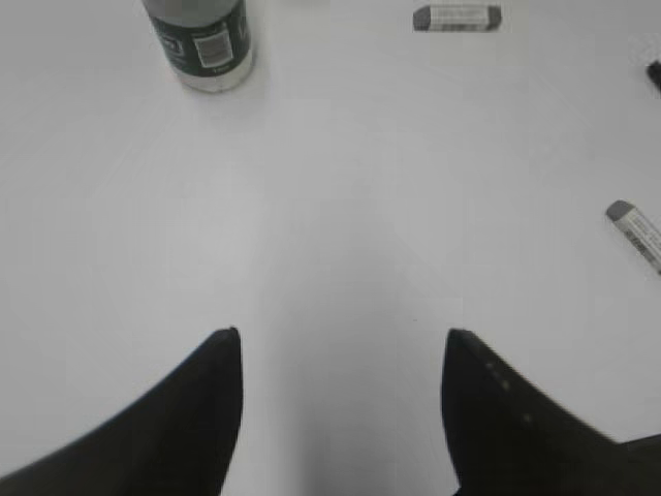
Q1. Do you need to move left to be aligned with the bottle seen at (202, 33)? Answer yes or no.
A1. Yes.

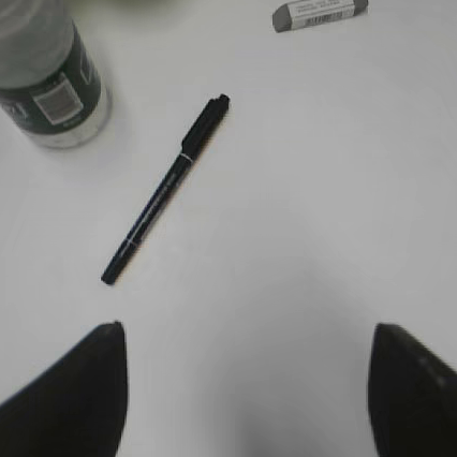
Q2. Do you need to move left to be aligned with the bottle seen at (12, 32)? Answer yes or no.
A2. Yes.

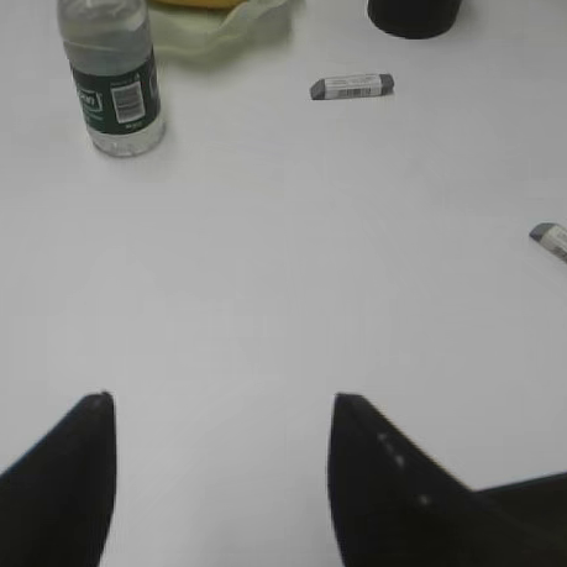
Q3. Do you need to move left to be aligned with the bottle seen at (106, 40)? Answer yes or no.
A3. Yes.

